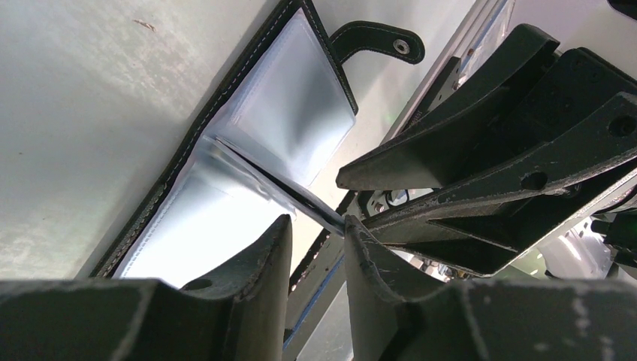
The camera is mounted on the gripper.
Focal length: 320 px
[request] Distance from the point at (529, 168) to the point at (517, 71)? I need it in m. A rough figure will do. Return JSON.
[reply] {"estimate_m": 0.05}
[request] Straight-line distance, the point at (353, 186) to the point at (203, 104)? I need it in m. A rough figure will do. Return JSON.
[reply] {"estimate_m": 0.09}
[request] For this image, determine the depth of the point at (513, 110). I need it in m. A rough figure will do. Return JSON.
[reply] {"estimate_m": 0.17}
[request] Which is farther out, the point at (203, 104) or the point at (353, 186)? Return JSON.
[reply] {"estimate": "point at (353, 186)"}
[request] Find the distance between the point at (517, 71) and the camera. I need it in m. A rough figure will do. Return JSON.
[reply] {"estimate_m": 0.15}
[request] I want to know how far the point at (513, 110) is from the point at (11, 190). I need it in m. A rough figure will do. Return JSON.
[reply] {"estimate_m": 0.21}
